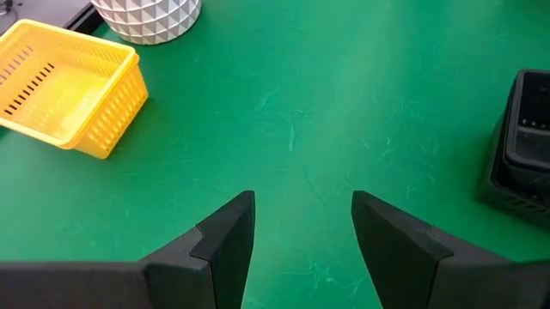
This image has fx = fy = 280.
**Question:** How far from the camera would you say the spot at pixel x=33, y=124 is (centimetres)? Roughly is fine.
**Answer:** Its depth is about 31 cm.

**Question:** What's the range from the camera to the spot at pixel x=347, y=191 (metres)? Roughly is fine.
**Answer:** Roughly 0.27 m.

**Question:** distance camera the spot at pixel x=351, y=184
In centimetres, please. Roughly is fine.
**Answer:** The spot at pixel x=351, y=184 sits about 27 cm away.

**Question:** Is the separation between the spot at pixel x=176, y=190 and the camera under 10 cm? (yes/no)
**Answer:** No

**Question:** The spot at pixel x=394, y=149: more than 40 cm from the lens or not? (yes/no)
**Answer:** No

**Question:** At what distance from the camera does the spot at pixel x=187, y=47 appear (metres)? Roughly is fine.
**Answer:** It's about 0.36 m away.

